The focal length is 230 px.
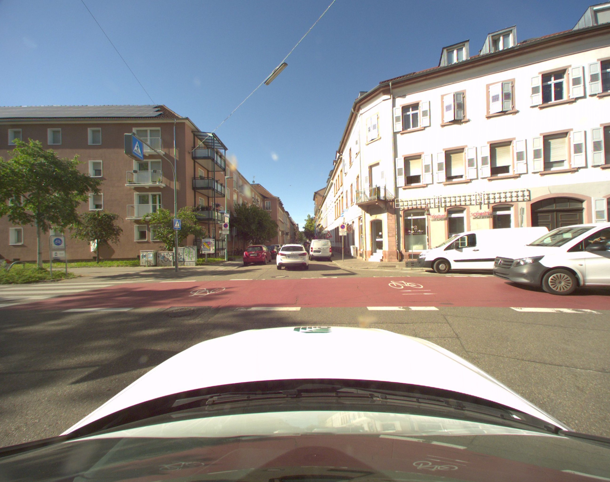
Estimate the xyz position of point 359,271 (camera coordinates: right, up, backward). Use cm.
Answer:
(254, -158, -1164)

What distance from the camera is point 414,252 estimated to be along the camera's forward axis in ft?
50.2

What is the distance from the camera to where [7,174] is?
34.7 feet

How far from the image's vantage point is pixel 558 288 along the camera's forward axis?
19.4 feet

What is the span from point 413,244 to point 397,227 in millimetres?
1531

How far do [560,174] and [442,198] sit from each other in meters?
5.76

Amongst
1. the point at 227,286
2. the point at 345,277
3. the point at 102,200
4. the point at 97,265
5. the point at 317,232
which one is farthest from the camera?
the point at 317,232

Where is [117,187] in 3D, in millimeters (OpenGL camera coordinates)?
(-16473, 4377, -19604)

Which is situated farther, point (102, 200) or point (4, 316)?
point (102, 200)

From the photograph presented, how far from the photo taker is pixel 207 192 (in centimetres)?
2230

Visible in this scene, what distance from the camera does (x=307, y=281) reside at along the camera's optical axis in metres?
8.36

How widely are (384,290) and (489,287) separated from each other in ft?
10.1

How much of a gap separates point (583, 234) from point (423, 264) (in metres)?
5.12

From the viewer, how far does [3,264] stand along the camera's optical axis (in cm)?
1189

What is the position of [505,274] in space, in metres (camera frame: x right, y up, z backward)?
(6.04, -1.05, -7.02)

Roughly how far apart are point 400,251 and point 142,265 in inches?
716

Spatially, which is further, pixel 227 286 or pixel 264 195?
pixel 264 195

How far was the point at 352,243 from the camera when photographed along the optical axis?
22692mm

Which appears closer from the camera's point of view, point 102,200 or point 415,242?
point 415,242

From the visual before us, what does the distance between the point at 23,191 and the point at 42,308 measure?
391 inches

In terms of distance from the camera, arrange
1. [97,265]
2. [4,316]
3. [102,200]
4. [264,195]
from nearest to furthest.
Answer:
[4,316]
[97,265]
[102,200]
[264,195]

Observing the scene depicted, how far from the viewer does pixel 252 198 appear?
151 ft

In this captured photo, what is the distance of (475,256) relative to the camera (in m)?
9.60
